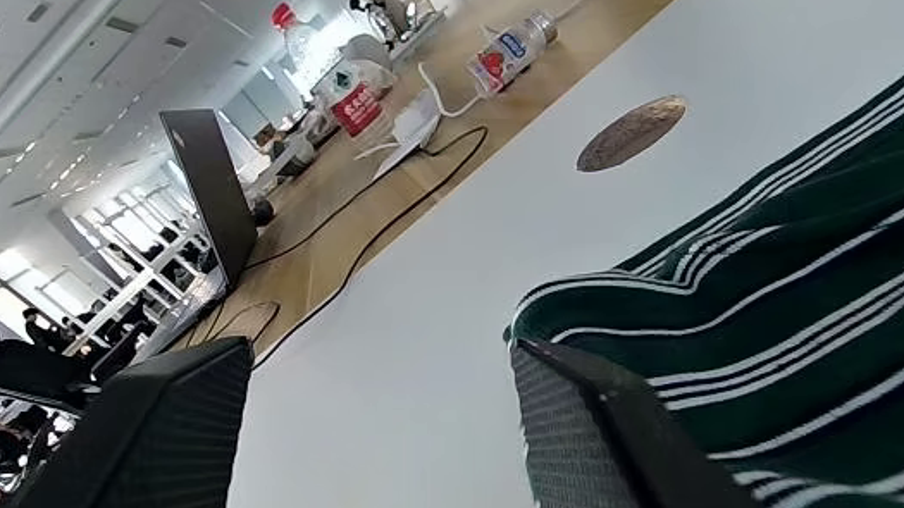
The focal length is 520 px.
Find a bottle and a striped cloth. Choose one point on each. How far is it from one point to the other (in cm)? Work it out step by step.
Bottle: at (508, 55), depth ≈ 50.6 cm
Striped cloth: at (780, 319), depth ≈ 13.7 cm
Gap across the image ≈ 26.0 cm
Depth gap = 50.6 − 13.7 = 36.9 cm
Total distance = √(gap across the image² + depth gap²) = √(26.0² + 36.9²) = 45.1 cm
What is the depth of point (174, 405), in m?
0.069
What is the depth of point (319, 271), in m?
0.543
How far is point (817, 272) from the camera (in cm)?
14.0
